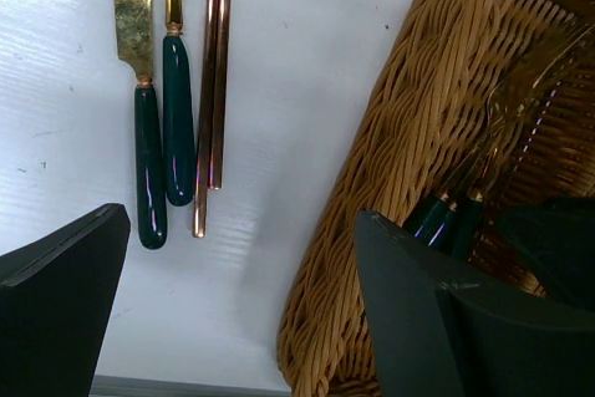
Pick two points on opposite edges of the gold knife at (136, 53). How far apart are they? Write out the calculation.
True size ≈ 1.5 cm
Edges: (117, 55), (152, 53)
Size in pixels = √((152 - 117)² + (55 - 53)²) = 35 px
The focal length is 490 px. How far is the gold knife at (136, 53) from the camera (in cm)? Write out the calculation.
Depth = focal length · true size / size in pixels = 490 · 1.5 / 35 = 21.0 cm
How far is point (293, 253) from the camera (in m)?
0.279
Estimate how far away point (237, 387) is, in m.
0.299
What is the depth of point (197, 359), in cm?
28.4
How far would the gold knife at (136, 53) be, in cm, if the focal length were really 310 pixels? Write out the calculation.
Depth = focal length · true size / size in pixels = 310 · 1.5 / 35 = 13.3 cm
